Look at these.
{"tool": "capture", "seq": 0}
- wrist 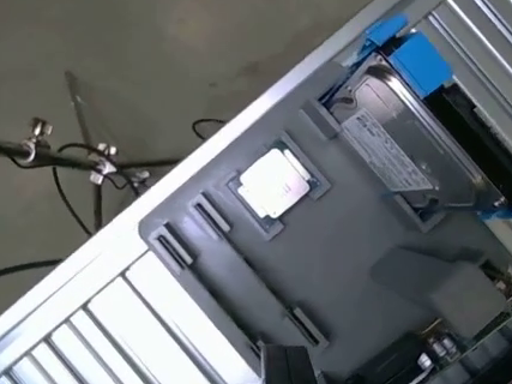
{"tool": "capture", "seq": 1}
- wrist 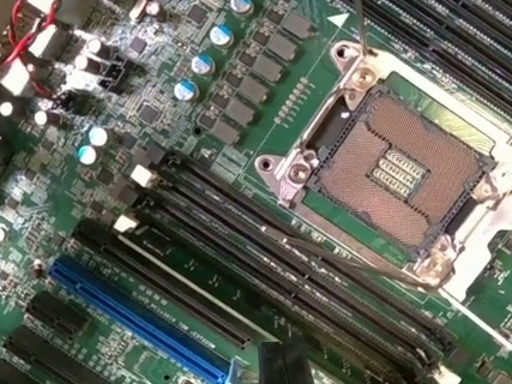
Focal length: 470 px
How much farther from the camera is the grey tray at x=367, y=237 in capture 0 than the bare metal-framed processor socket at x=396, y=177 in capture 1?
171 millimeters.

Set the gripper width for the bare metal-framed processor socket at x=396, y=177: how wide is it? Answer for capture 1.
86 millimeters.

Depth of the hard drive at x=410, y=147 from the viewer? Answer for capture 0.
259 millimeters.

